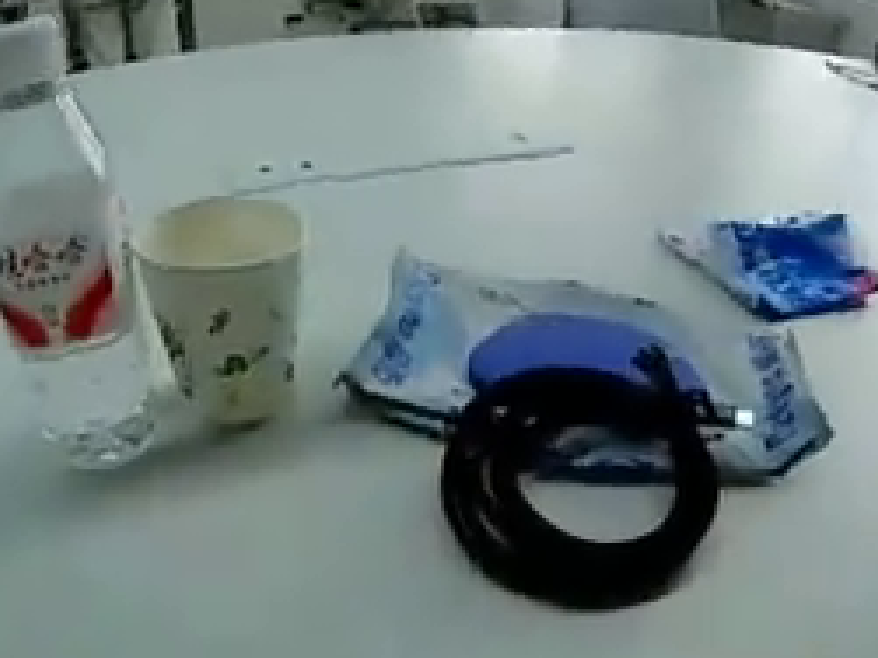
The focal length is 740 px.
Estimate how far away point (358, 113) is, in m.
0.666
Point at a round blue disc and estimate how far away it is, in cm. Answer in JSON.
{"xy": [543, 341], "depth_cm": 34.5}
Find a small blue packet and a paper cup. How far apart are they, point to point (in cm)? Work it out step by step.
Small blue packet: at (785, 264), depth ≈ 43.0 cm
Paper cup: at (201, 316), depth ≈ 26.7 cm
Offset in the image plane ≈ 32.7 cm
Depth offset = 43.0 - 26.7 = 16.3 cm
Total distance = √(offset in the image plane² + depth offset²) = √(32.7² + 16.3²) = 36.5 cm
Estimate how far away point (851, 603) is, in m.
0.240
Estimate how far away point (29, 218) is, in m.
0.214
